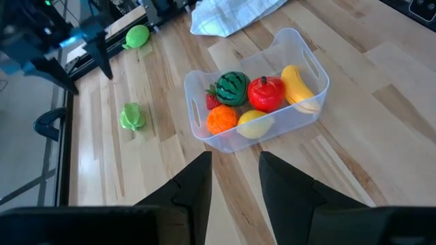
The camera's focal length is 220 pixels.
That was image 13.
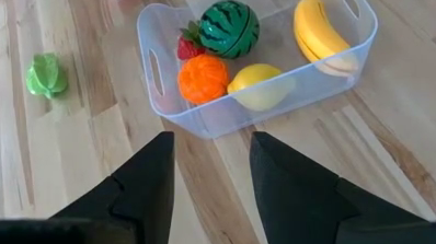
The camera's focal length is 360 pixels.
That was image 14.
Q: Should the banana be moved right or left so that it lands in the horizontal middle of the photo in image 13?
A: Left.
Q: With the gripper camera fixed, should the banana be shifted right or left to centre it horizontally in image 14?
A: Left.
